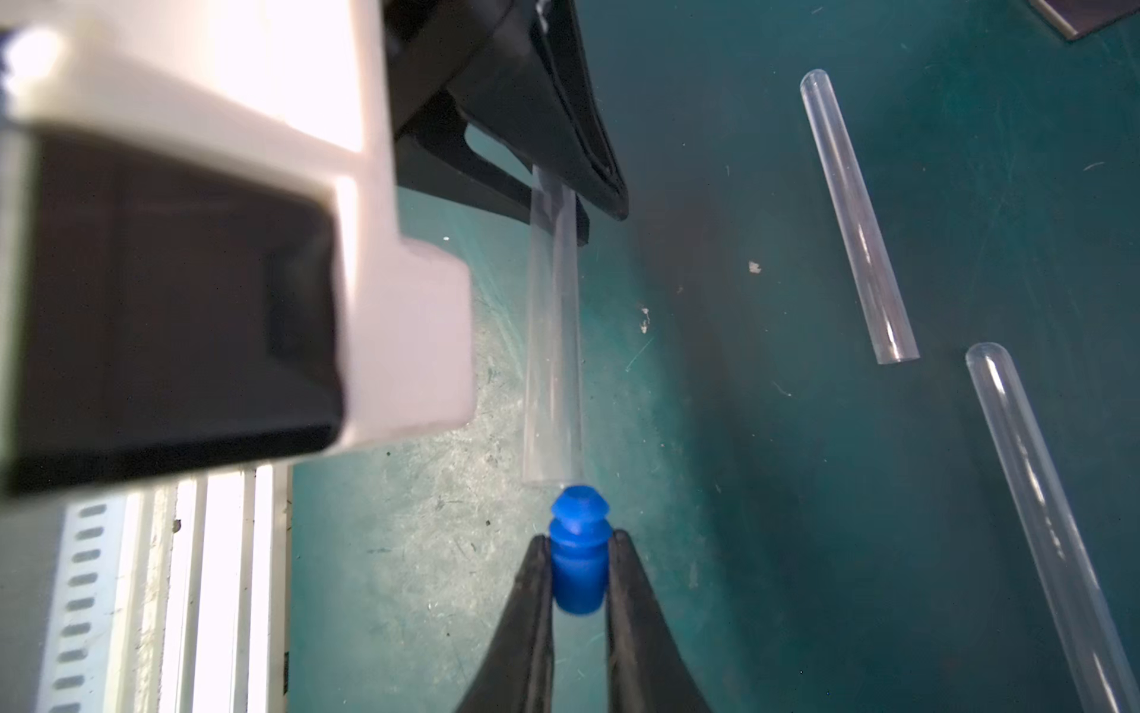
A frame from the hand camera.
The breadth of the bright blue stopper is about 1.2 cm.
